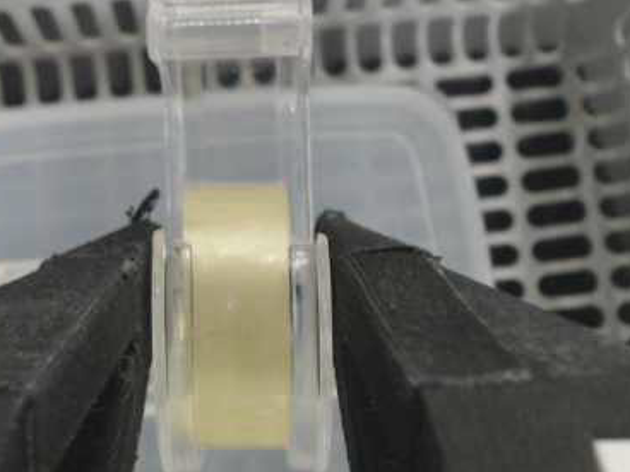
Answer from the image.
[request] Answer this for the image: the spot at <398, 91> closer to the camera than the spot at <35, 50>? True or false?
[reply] true
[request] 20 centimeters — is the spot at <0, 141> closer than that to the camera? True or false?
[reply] false
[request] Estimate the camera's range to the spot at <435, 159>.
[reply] 37 centimeters.
